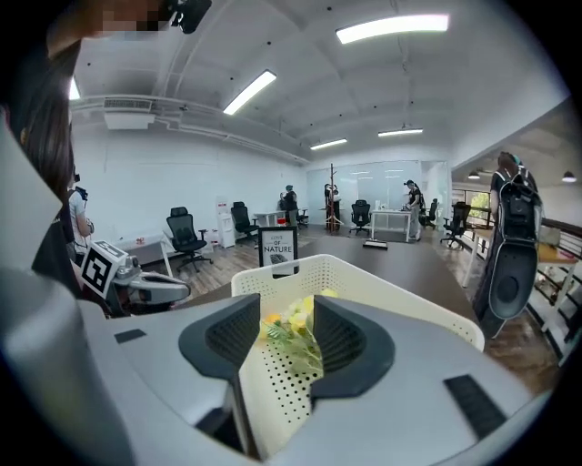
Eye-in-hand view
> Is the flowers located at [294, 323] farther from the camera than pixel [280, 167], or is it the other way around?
Pixel [280, 167] is more distant.
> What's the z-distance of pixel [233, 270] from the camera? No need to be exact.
Close to 7 feet.
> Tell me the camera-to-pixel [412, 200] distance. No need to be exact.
Estimated at 9 feet.
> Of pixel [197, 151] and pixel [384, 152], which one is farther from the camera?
Pixel [384, 152] is the farther one.
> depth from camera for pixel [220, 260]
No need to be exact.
Close to 8 feet.
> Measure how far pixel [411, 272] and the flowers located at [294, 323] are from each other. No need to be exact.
The distance is about 2 feet.
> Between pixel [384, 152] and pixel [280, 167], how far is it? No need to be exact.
approx 12 feet
